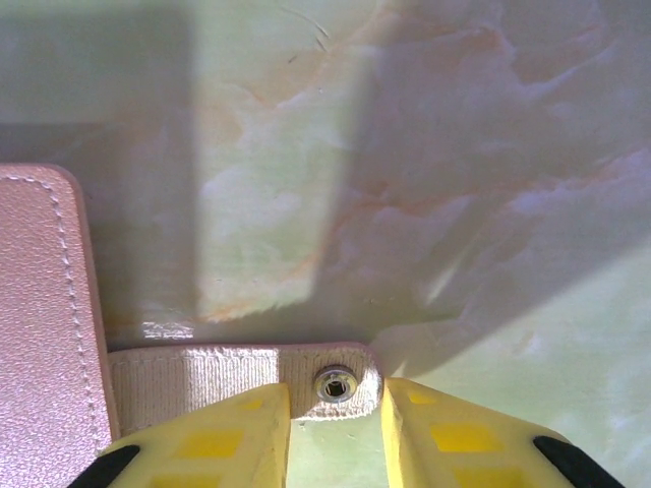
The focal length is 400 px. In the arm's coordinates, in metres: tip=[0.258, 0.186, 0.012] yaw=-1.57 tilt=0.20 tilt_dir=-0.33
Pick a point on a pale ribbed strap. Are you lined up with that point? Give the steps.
Pale ribbed strap: pixel (203, 382)
Going straight down, the gripper lands at: (335, 399)
Gap right in the image ≈ -0.030 m
Gap up in the image ≈ 0.007 m
Image right, in the arm's axes = (cos(yaw), sin(yaw)) = (cos(-1.57), sin(-1.57)) = (0.001, -1.000)
Image up, in the arm's axes = (-sin(yaw), cos(yaw)) = (1.000, 0.001)
Move = gap right × image right + gap up × image up = -0.030 × (0.001, -1.000) + 0.007 × (1.000, 0.001) = (0.007, 0.030) m
Goal = tip + move = (0.258, 0.186) + (0.007, 0.030) = (0.265, 0.216) m
Length of the move = √(0.007² + 0.030²) = 0.031 m
Lined up (within 0.02 m)? 0.031 ≥ 0.02, so no
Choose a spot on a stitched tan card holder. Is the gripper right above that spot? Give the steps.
Stitched tan card holder: pixel (41, 306)
Going straight down, the gripper lands at: (335, 399)
Gap right in the image ≈ -0.059 m
Gap up in the image ≈ 0.029 m
Image right, in the arm's axes = (cos(yaw), sin(yaw)) = (cos(-1.57), sin(-1.57)) = (0.001, -1.000)
Image up, in the arm's axes = (-sin(yaw), cos(yaw)) = (1.000, 0.001)
Move = gap right × image right + gap up × image up = -0.059 × (0.001, -1.000) + 0.029 × (1.000, 0.001) = (0.029, 0.059) m
Goal = tip + move = (0.258, 0.186) + (0.029, 0.059) = (0.287, 0.245) m
Length of the move = √(0.029² + 0.059²) = 0.066 m
Lined up (within 0.02 m)? 0.066 ≥ 0.02, so no
